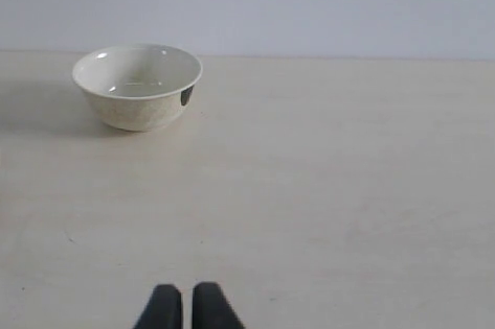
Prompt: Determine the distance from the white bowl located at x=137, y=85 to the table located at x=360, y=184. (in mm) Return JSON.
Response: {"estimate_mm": 259}

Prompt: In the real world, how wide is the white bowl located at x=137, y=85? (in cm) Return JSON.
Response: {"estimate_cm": 10.6}

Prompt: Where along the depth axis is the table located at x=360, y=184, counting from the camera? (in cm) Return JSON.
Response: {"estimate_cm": 43.6}

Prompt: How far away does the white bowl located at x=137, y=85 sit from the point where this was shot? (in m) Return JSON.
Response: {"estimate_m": 0.560}

